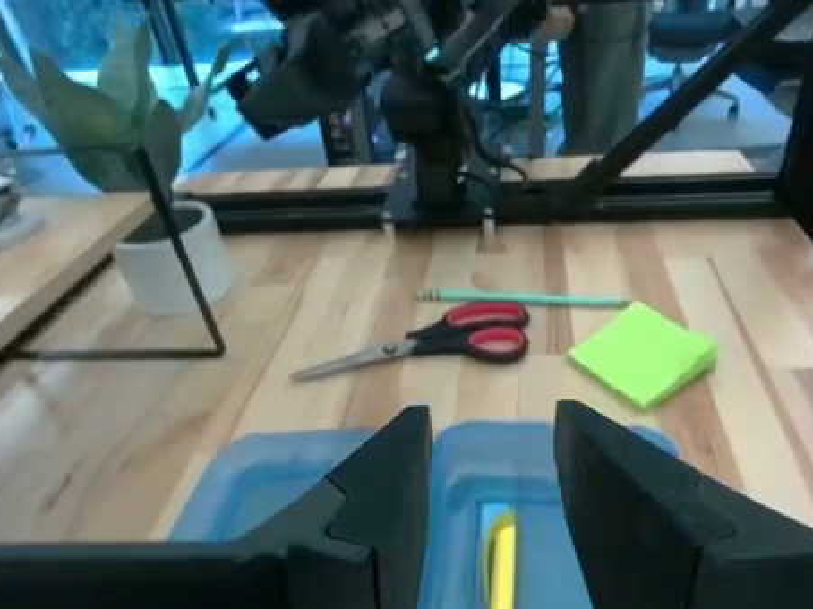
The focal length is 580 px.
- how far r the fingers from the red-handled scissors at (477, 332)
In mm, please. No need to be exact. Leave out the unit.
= 363
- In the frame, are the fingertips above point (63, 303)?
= no
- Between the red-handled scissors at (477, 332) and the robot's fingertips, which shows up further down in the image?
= the robot's fingertips
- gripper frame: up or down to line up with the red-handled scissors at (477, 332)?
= down
